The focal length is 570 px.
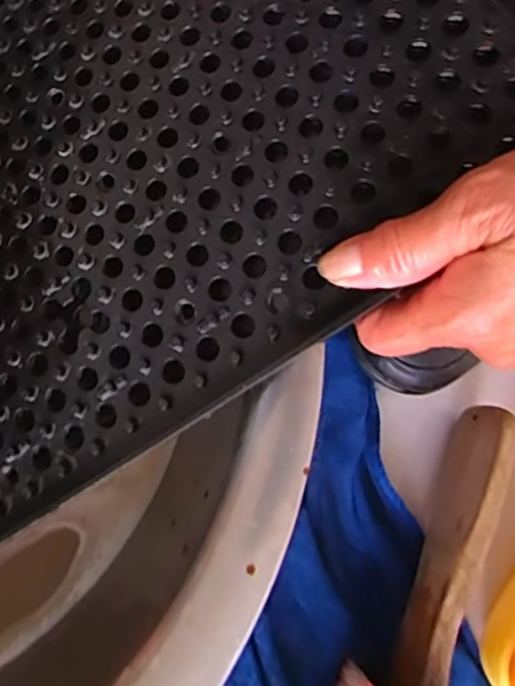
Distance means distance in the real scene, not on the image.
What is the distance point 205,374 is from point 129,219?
68 millimetres

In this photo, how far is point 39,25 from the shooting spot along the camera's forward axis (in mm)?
224

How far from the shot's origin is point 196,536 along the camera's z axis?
0.236 metres

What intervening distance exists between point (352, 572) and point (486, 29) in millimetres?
267

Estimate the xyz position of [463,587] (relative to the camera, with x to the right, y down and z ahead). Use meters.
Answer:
(0.086, 0.098, 0.309)

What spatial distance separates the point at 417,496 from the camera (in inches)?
14.50

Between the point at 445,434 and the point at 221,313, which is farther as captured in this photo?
the point at 445,434

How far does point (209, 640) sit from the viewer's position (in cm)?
21.9

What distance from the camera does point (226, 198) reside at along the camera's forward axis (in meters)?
0.220

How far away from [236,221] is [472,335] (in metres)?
0.089

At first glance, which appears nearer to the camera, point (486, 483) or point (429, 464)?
point (486, 483)

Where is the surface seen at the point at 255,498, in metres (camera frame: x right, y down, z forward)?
(-0.004, 0.051, 0.234)

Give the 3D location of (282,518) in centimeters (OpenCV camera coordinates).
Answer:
(0.6, 5.5, 22.7)

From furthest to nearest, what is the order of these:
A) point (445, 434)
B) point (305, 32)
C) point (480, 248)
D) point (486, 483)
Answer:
1. point (445, 434)
2. point (486, 483)
3. point (305, 32)
4. point (480, 248)

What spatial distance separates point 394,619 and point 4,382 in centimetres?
22.1

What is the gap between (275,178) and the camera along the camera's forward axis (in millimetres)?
217

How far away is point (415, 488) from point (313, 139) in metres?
0.228

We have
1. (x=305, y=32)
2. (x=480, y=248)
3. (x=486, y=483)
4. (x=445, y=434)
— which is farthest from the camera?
(x=445, y=434)

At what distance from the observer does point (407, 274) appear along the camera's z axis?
196mm

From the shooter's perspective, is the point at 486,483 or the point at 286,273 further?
the point at 486,483

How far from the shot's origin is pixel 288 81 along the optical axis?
213 millimetres

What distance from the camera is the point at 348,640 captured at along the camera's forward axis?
33.4 centimetres

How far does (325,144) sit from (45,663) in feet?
0.771
